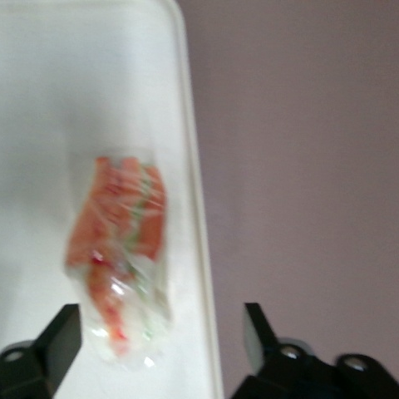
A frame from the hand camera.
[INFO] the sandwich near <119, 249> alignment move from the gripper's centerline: left by 3.3 centimetres and up by 1.4 centimetres
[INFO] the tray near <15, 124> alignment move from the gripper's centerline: left by 11.1 centimetres and up by 9.7 centimetres
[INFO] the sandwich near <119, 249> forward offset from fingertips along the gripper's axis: 5.4 centimetres
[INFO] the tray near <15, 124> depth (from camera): 22.5 centimetres
